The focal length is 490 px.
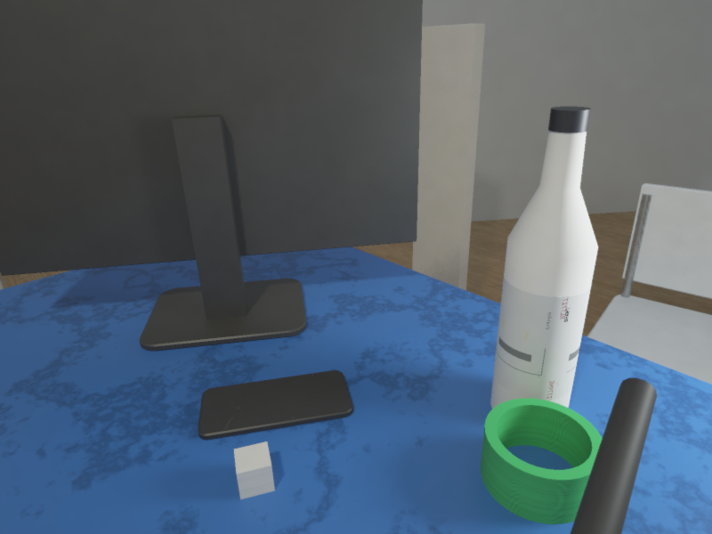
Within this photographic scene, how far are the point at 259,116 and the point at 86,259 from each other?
299 millimetres

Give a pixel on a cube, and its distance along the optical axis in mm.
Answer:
(254, 470), 414 mm

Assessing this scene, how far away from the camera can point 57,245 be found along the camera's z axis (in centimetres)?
64.1

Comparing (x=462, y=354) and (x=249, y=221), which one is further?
(x=249, y=221)

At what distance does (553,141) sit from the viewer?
40.1 centimetres

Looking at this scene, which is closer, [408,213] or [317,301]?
[408,213]

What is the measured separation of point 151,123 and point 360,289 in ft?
1.238

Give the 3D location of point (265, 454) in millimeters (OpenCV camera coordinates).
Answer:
(-79, 163, 429)

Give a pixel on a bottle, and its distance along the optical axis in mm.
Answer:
(547, 275), 418 mm

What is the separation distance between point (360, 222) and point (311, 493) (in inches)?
14.77

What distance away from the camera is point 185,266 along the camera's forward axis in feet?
2.904

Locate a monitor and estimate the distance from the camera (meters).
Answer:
(206, 144), 0.595 meters

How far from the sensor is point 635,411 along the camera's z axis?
0.305 metres

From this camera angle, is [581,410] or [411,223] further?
[411,223]

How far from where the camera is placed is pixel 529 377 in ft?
1.515

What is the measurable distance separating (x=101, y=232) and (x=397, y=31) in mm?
455

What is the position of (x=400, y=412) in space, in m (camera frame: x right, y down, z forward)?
(0.046, 0.152, 0.517)

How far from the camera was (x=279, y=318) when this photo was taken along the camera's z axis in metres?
0.685

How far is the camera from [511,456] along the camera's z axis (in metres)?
0.395

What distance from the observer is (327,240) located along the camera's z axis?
0.697m
